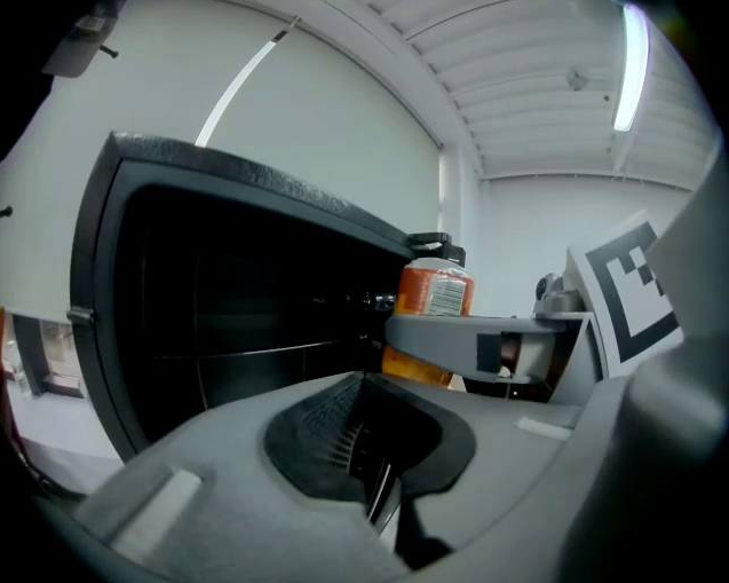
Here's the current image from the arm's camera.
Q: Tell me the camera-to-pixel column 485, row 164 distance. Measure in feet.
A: 6.2
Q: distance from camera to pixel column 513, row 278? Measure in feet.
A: 5.9
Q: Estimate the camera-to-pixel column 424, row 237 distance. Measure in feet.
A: 0.8
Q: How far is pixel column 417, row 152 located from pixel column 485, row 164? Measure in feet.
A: 5.4
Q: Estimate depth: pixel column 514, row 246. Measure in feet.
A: 5.9
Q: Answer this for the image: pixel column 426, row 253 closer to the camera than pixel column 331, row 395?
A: no
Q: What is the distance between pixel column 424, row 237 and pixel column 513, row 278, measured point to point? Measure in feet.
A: 7.8
